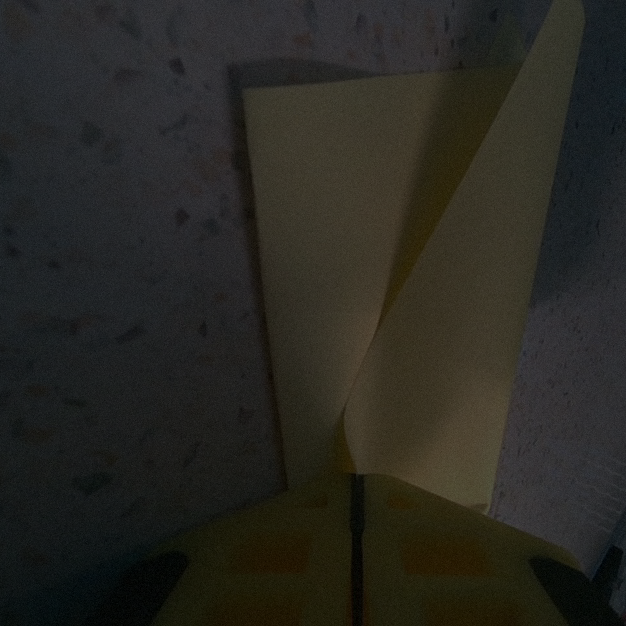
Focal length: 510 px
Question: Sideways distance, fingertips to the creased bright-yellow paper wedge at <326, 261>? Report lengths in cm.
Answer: left: 0.5 centimeters

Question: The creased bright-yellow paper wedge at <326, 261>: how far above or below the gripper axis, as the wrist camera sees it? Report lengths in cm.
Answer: up: 4.5 centimeters

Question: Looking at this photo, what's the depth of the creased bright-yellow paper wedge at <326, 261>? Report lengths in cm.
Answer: 7.5 centimeters

